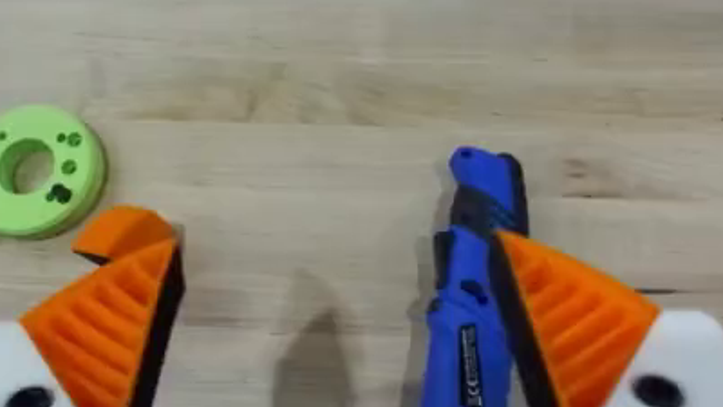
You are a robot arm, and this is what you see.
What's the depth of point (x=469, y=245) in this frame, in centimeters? ~38.1cm
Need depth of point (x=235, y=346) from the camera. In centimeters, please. ~40.0cm
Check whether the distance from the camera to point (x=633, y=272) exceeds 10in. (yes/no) yes
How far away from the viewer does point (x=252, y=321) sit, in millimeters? ~405mm
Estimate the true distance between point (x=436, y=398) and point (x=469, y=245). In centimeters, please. ~8.8cm
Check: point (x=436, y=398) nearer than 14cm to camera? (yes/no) no
